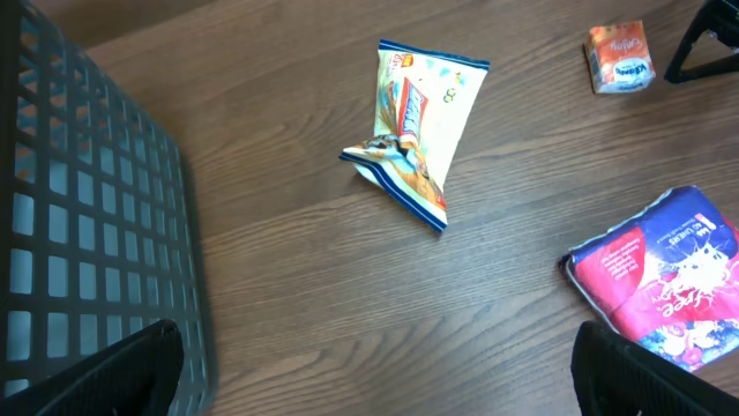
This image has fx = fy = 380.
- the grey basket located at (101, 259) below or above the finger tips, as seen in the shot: above
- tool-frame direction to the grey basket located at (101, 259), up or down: down
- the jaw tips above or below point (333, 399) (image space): above
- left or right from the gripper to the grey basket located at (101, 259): left
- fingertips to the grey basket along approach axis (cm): 15.8
